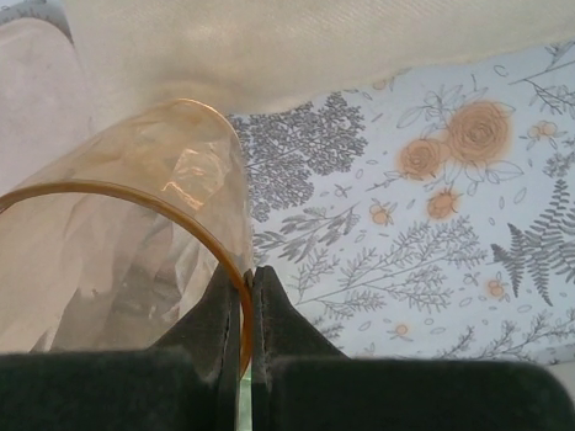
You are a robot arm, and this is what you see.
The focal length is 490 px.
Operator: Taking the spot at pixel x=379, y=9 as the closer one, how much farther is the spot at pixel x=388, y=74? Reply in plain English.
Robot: Just about 5.1 centimeters.
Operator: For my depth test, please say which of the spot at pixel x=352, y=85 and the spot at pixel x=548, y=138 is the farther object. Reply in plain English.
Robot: The spot at pixel x=548, y=138, I'd say.
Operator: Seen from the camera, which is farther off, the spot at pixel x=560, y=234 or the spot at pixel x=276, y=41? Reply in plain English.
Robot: The spot at pixel x=560, y=234 is further away.
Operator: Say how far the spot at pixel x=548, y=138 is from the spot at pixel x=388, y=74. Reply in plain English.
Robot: Approximately 15.1 centimeters.
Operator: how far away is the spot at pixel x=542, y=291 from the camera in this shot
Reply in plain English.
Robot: The camera is 38.3 centimeters from the spot at pixel x=542, y=291.
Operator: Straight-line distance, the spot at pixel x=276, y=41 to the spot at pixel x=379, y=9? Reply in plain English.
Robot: Just about 4.8 centimeters.
